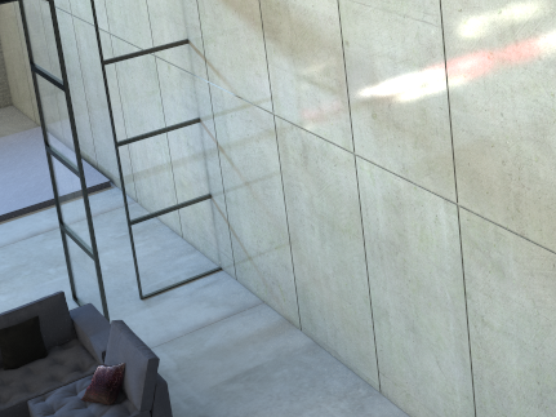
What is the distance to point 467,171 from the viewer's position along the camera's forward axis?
8.08 metres

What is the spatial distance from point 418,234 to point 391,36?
5.24ft

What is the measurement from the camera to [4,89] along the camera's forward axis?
19.4 metres

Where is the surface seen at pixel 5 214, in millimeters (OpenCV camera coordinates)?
(-3440, 40, 15065)

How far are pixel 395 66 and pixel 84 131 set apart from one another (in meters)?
8.52

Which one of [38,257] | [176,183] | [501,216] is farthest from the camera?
[38,257]

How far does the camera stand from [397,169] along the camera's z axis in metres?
8.94

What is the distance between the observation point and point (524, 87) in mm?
7186

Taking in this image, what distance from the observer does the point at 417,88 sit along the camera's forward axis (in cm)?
832

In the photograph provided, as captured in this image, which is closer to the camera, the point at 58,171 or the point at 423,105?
the point at 423,105

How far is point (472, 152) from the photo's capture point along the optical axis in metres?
7.95

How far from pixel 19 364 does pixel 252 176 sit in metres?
2.72

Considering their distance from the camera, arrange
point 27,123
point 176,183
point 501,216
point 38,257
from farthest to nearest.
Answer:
point 27,123, point 38,257, point 176,183, point 501,216

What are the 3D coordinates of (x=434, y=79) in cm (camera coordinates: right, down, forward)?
(112, -91, 808)

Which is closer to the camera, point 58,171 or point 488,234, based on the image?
point 488,234

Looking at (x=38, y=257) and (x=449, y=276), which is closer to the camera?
(x=449, y=276)

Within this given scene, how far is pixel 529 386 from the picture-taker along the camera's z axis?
8.26 meters

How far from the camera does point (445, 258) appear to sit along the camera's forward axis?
873 cm

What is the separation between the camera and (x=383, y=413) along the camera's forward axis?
1016 cm

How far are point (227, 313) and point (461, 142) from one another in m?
4.70

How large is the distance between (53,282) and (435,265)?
19.0 ft

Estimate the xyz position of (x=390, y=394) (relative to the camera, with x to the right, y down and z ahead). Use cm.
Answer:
(99, 159, 1026)

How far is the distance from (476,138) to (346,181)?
2092 mm
